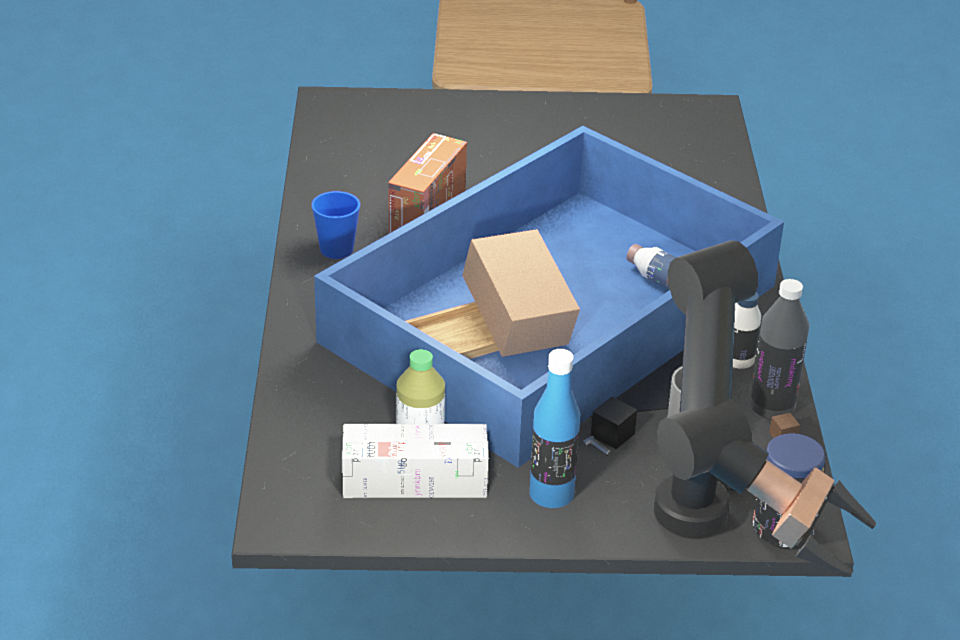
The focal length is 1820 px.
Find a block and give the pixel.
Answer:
[784, 425]

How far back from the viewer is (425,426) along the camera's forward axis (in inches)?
95.92

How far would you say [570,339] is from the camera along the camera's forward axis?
8.895 feet

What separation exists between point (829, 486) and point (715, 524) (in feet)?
0.99

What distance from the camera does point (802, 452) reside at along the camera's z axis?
2.31 metres

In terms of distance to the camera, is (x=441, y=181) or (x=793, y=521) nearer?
(x=793, y=521)

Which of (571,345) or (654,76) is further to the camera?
(654,76)

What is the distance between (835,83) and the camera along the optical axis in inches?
181.14

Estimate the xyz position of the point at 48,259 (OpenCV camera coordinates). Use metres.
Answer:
(-0.920, -0.129, 3.887)

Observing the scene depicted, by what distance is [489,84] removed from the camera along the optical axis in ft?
11.86

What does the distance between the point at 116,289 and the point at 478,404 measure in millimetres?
1537

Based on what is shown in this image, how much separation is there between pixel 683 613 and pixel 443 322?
2.419 feet

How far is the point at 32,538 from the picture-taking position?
3.20m

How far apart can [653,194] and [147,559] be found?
108.5 centimetres

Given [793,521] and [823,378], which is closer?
[793,521]

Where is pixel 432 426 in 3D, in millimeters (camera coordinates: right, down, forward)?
(-63, 142, 2437)

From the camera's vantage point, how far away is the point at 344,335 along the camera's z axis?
2.63 meters

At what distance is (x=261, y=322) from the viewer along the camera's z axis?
146.82 inches

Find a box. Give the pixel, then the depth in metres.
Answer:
(415, 460), 2.387 metres
